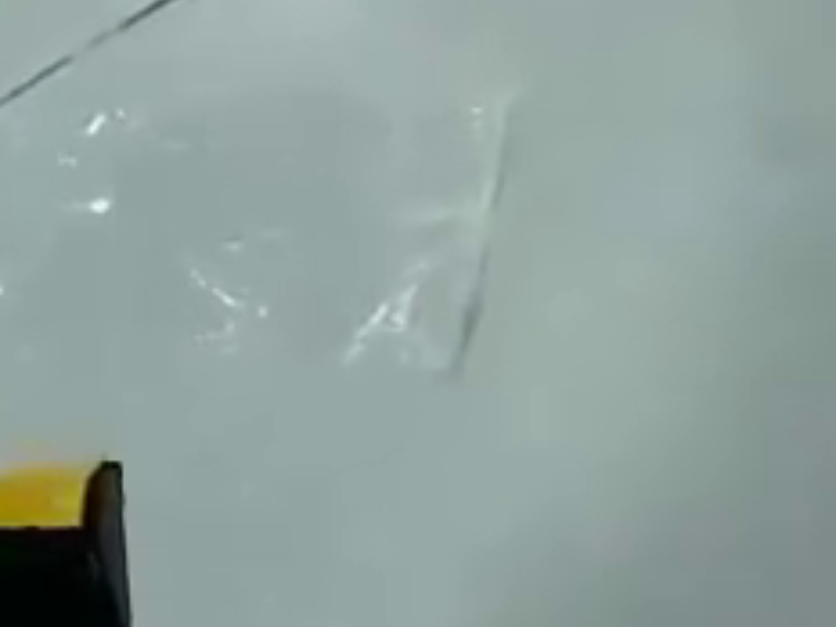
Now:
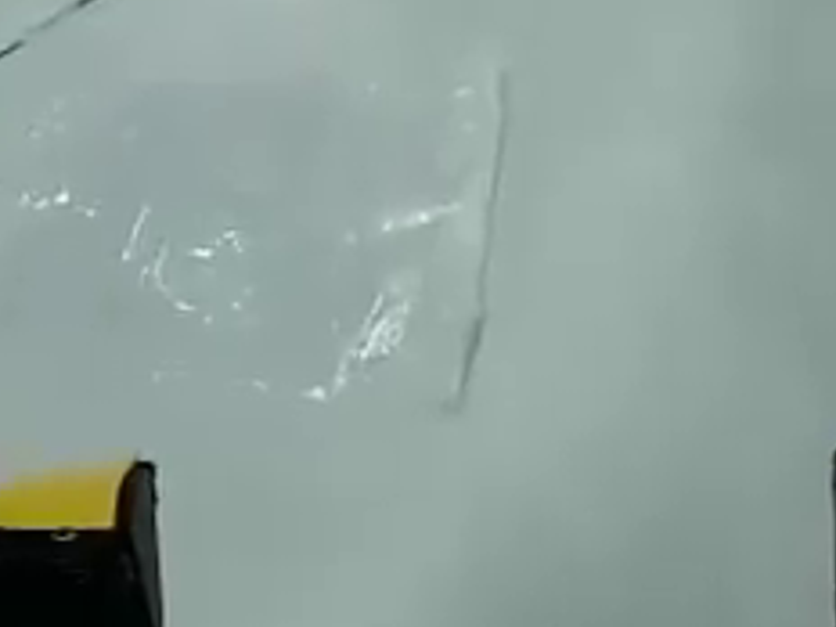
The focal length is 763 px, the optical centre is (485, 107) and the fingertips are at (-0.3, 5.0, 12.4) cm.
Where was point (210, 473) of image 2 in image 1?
[232, 459]
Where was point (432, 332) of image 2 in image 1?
[439, 325]
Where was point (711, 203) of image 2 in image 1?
[696, 211]
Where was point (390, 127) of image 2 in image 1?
[412, 140]
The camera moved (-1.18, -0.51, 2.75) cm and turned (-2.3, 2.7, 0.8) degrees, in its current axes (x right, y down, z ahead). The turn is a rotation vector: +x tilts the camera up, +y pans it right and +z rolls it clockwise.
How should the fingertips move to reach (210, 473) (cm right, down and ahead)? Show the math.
In image 1: (232, 459)
Lens distortion: too large to triangulate
Estimated depth ≈ 18.8 cm
Right of the camera ≈ -7.8 cm
Down from the camera ≈ 10.4 cm
From the fingertips = (right, down, depth) - fingertips = (-7.8, 10.4, 18.8) - (-0.3, 5.0, 12.4) = (-7.5, 5.4, 6.4) cm
Between the fingers? no
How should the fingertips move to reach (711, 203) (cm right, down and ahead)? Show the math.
In image 1: (696, 211)
Lens distortion: small
Corrected for the turn = (696, 211) rotated by (2.3, -2.7, -0.8) degrees = (658, 176)
Disparity in x = 658 - 711 = -53 px
Pixels from centre = 658 - 485 = 173 px
Depth = (focal length * move right - pixels from centre * move ahead) / disparity = (763 * (-1.18) - 173 * 2.75) / (-53) = (-900.34 - 475.75) / (-53) = -1376.09 / (-53) = 26.0 cm
Right of the camera ≈ 8.0 cm
Down from the camera ≈ 3.4 cm
From the fingertips = (right, down, depth) - fingertips = (8.0, 3.4, 26.0) - (-0.3, 5.0, 12.4) = (8.3, -1.6, 13.6) cm
Between the fingers? no
